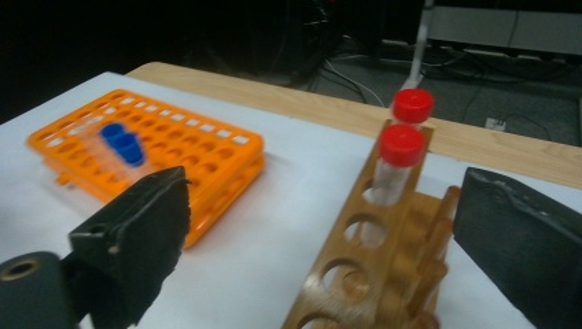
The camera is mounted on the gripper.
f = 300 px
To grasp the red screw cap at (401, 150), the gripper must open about 2 cm.
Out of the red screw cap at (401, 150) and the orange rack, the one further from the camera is the orange rack.
